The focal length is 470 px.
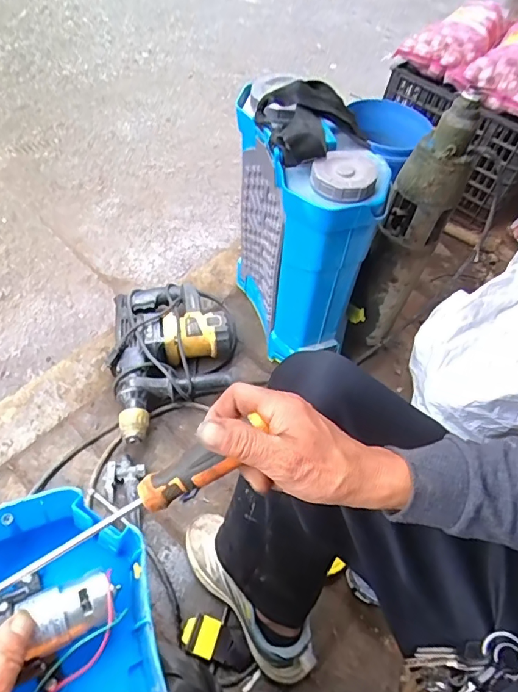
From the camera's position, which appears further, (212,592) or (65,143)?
(65,143)

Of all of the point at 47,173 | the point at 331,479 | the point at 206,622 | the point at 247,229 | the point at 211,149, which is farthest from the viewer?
the point at 211,149

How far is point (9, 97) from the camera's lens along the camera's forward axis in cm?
211.4

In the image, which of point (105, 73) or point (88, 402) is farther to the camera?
point (105, 73)

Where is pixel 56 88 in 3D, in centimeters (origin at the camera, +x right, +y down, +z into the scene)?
(-98.7, -125.7, 228.2)

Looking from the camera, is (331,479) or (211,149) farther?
(211,149)

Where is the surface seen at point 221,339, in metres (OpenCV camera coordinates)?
(-0.080, -0.014, 1.002)

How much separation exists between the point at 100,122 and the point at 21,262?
3.103 ft

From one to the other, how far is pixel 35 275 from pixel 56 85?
1.43 m

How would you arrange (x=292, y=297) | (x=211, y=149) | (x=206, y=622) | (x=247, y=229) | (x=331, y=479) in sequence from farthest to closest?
(x=211, y=149) → (x=247, y=229) → (x=292, y=297) → (x=206, y=622) → (x=331, y=479)

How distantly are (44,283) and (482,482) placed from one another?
1354mm

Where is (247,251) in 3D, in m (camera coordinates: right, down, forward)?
(-0.027, -0.218, 1.075)

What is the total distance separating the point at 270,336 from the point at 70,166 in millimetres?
1286

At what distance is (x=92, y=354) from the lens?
1.05m

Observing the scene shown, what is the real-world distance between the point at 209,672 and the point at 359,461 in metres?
0.57

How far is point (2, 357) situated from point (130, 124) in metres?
1.35

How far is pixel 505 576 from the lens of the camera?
1.369 ft

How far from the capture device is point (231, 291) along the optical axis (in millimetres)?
1211

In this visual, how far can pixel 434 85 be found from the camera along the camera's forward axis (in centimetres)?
135.9

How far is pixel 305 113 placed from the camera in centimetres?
77.6

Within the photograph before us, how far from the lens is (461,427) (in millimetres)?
900

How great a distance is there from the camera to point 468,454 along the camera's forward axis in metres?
0.36

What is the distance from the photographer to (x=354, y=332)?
42.75 inches
